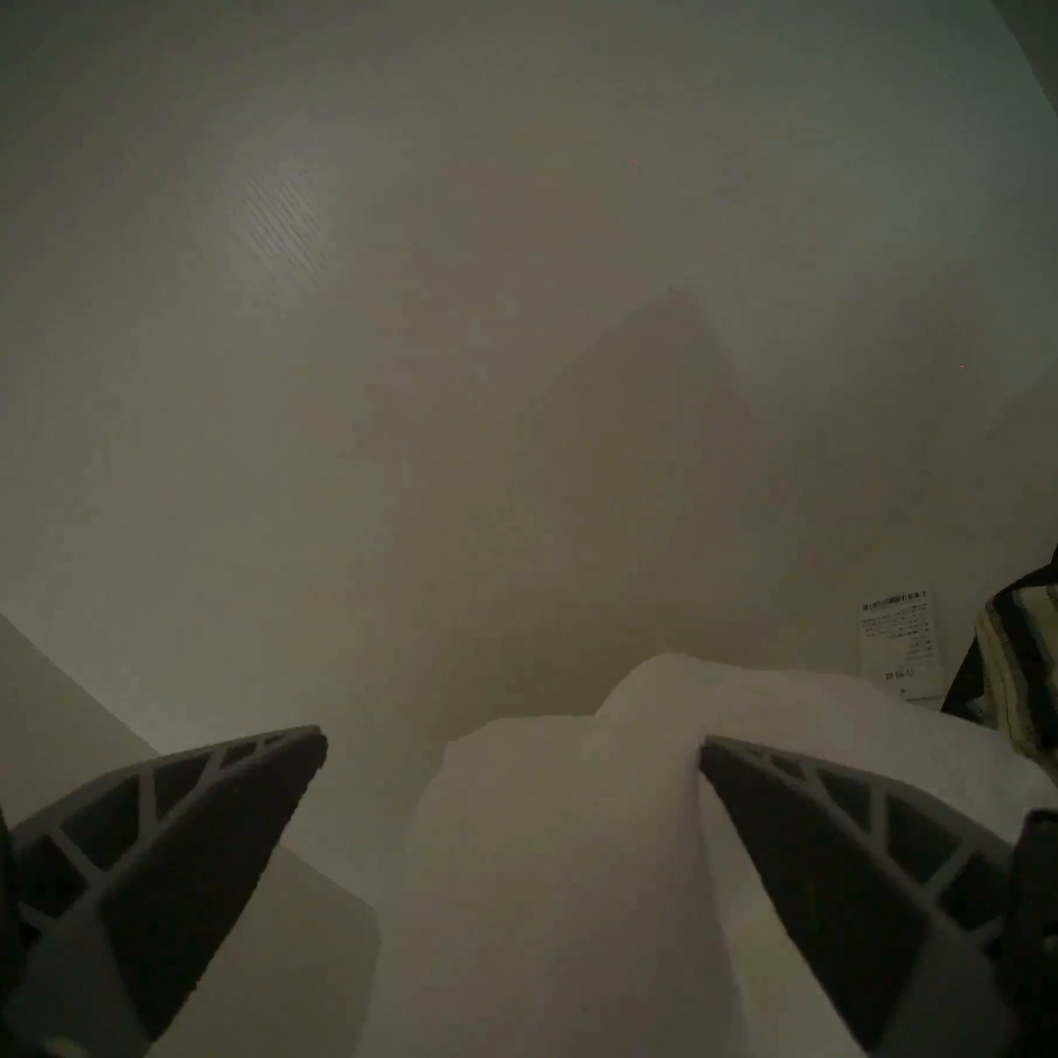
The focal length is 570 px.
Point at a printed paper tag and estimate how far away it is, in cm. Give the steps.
Pixel: (899, 660)
Endpoints: (860, 652), (937, 641)
Size in the image = sqrt((937 - 860)^2 + (652 - 641)^2) = 78 px
Actual size ≈ 5.1 cm
Depth = focal length * actual size / size in the image = 570 * 5.1 / 78 = 37.3 cm
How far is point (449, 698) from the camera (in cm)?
41.9
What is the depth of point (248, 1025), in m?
0.291
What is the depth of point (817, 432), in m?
0.413
